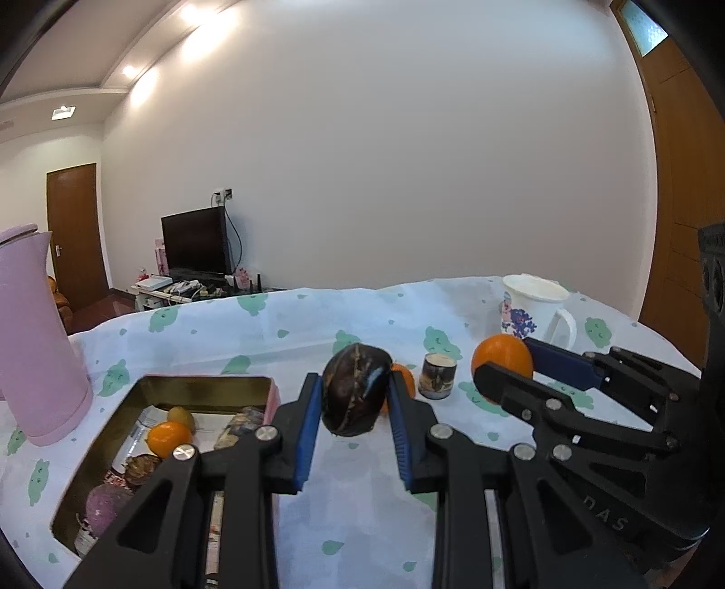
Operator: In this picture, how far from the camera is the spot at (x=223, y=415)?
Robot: 23.3 cm
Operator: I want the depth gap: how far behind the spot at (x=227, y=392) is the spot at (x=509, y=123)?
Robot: 66.7 cm
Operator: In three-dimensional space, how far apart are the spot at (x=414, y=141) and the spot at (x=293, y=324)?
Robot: 115.1 cm
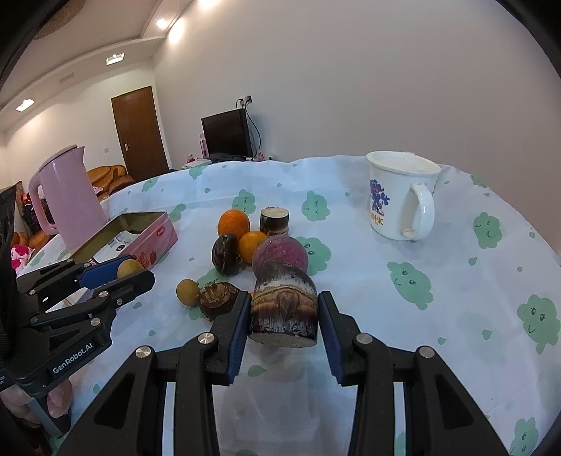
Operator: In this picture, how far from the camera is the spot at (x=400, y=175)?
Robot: 19.7 cm
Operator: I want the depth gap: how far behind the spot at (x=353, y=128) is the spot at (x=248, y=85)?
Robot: 35.9 cm
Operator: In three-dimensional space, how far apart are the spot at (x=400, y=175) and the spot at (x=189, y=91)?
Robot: 303.8 cm
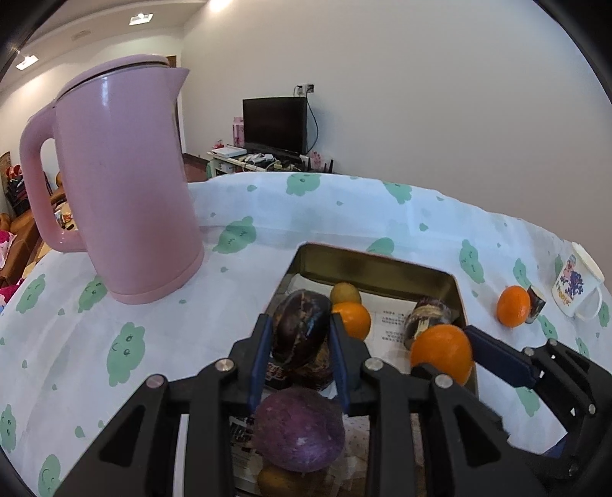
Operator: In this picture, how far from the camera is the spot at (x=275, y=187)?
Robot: 29.8 cm
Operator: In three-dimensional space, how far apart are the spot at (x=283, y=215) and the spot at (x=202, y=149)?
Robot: 341.5 cm
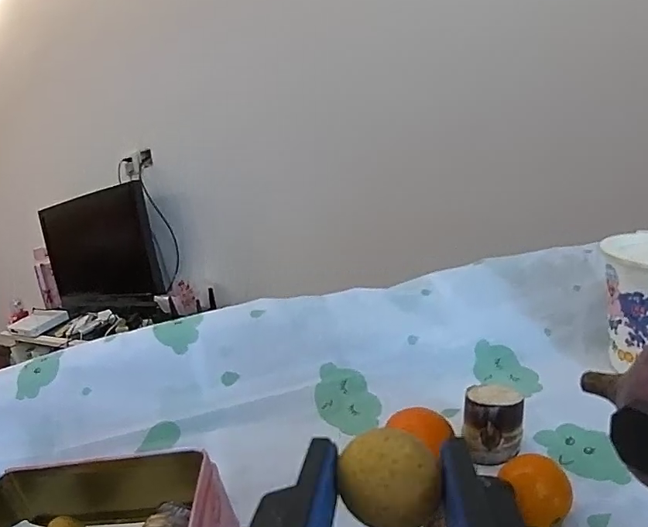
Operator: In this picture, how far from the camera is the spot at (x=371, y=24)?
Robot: 125.2 cm
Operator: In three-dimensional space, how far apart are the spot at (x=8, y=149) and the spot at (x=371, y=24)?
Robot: 221.7 cm
